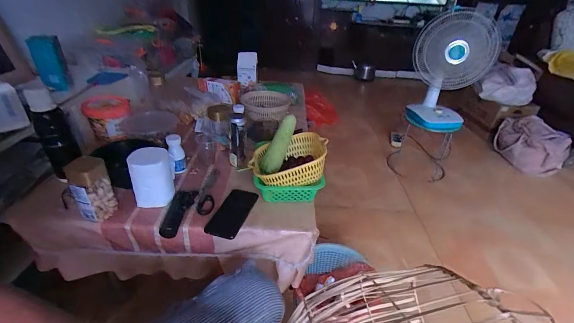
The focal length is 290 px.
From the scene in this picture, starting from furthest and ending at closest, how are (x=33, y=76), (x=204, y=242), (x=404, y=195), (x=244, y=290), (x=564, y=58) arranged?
(x=564, y=58) > (x=404, y=195) > (x=33, y=76) > (x=204, y=242) > (x=244, y=290)

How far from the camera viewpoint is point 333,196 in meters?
1.570

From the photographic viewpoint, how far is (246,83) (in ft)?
4.632

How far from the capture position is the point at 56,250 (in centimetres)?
71.0

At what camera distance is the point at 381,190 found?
5.144ft

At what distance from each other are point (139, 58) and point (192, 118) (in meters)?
0.528

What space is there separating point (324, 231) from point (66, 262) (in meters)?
0.907

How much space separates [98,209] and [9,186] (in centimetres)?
44.1

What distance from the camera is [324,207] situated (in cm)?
142.6

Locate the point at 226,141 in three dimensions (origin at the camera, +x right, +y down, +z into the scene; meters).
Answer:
(-0.204, -0.067, 0.967)

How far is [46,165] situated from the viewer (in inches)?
35.96

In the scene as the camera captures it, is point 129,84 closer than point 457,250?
No

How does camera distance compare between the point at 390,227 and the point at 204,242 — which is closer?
the point at 204,242

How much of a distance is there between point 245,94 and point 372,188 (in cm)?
86.2

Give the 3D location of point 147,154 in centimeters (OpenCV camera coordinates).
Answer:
(-33.2, -1.6, 68.3)

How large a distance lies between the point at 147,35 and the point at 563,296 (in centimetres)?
228.5

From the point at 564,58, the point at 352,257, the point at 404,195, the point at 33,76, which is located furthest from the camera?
the point at 564,58

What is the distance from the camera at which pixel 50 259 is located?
721mm

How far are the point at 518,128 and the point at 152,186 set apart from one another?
6.713ft

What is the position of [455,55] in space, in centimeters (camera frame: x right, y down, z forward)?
(79.6, -50.0, 135.5)

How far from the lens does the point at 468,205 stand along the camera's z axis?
1.386 m

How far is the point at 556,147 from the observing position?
5.293 ft

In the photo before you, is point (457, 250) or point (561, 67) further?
point (561, 67)
